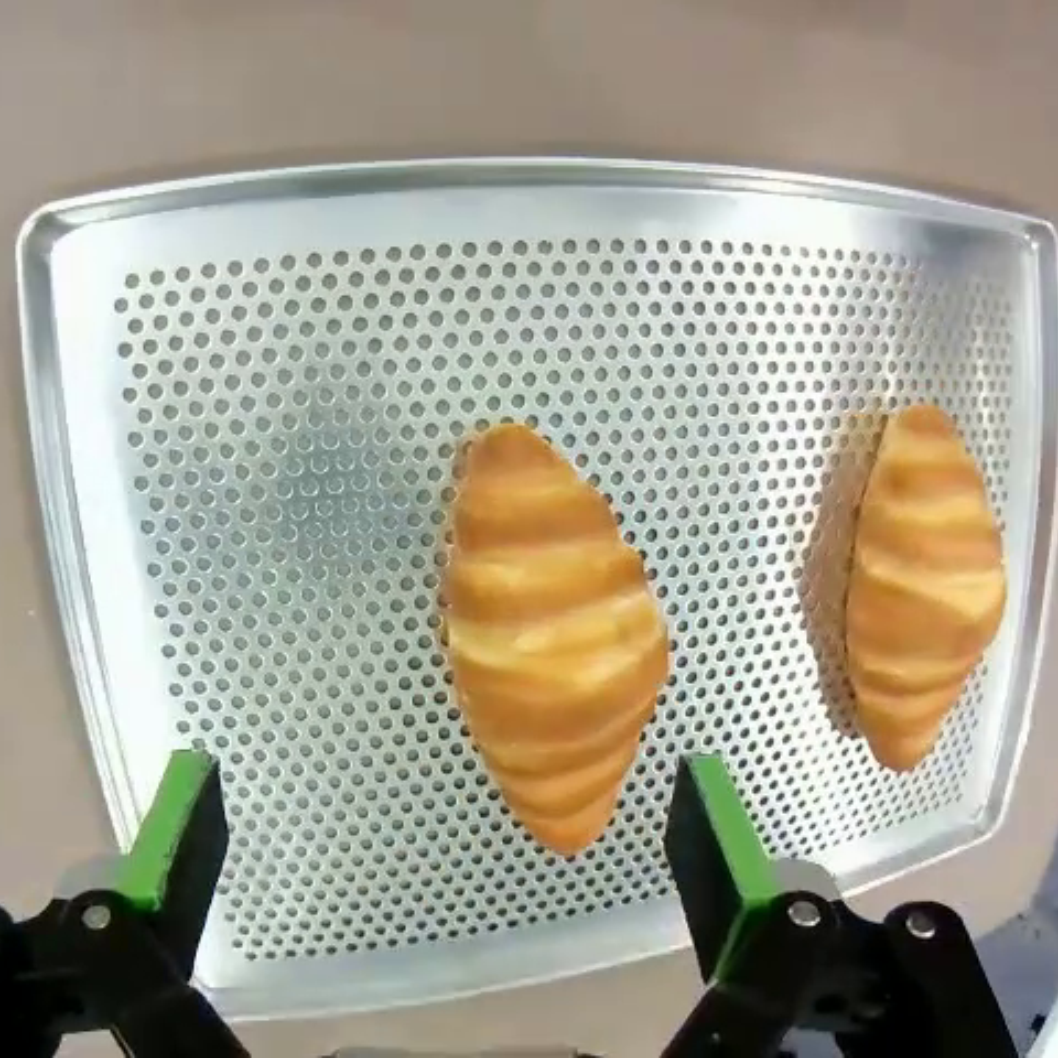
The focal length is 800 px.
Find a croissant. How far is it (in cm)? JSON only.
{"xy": [556, 629], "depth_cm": 22.2}
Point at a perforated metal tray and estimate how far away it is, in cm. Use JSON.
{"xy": [265, 353], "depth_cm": 23.6}
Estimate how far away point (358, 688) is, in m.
0.266
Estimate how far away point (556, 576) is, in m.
0.223
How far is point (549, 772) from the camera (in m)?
0.238
